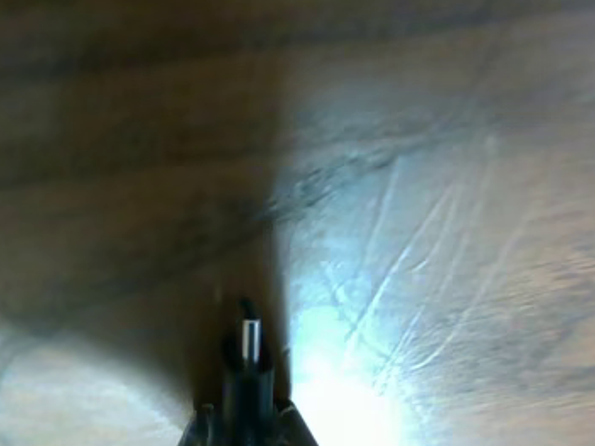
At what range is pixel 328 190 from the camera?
70 mm

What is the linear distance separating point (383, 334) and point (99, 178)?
49mm

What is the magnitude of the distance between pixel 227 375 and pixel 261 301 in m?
0.015

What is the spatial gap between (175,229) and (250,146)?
0.049ft

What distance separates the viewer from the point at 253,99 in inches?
2.44

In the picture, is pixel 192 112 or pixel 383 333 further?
pixel 383 333

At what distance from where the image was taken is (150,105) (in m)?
0.060

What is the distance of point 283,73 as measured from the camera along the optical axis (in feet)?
0.200

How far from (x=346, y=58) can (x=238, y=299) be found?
3.6cm

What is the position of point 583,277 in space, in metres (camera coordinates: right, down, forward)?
(0.042, 0.008, 0.086)

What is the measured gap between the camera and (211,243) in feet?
0.235

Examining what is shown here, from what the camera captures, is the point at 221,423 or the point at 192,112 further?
the point at 221,423

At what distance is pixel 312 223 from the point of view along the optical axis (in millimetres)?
73

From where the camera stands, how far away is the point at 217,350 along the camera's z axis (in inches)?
3.26

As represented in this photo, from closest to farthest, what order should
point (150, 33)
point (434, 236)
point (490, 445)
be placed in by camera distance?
point (150, 33)
point (434, 236)
point (490, 445)

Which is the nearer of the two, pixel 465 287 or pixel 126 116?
pixel 126 116

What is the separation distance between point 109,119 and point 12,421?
2.22 inches

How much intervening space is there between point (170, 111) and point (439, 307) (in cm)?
5.0

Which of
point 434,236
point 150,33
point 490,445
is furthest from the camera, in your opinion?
point 490,445

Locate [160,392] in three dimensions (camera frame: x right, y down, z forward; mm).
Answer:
(-22, 27, 86)

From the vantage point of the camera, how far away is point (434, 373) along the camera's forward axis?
0.308 feet

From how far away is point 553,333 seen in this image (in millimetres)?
93

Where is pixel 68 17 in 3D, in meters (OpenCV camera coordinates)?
(-0.023, -0.021, 0.054)
